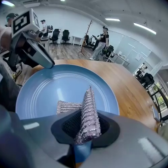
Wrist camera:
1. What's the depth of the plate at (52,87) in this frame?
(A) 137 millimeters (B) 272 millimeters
A
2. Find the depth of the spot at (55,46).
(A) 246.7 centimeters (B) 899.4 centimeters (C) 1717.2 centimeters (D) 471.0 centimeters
A
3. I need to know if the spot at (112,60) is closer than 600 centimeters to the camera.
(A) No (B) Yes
B
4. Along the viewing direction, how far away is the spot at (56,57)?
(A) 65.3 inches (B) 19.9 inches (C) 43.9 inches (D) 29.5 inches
A
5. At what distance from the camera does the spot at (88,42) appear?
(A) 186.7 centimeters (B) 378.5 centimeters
B
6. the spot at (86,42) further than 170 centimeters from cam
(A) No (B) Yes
B
